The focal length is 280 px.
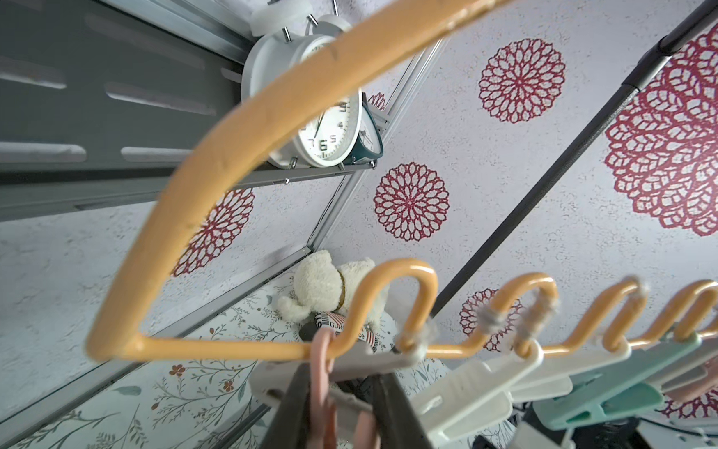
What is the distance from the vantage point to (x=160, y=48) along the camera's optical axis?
181 millimetres

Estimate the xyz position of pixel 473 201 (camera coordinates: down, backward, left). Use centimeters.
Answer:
(-5.8, -74.0, -30.2)

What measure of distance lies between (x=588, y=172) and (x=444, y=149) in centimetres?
32.7

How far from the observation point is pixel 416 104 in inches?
29.53

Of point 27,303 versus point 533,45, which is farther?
point 533,45

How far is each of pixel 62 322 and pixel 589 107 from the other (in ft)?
3.093

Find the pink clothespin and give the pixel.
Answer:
(319,361)

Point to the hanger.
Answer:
(274, 100)

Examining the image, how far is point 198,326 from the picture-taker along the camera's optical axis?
0.452 meters

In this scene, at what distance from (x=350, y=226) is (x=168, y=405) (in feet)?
1.990

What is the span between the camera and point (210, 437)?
353 mm

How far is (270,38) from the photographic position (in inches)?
9.11

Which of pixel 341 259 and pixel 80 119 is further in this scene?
pixel 341 259

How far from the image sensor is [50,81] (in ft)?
0.424

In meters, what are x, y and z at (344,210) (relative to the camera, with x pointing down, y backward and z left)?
(-0.040, -0.854, 0.048)

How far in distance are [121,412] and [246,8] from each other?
0.446 metres

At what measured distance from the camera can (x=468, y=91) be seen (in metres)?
0.700

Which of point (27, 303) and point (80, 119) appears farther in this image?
point (27, 303)

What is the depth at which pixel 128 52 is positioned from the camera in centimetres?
16.3
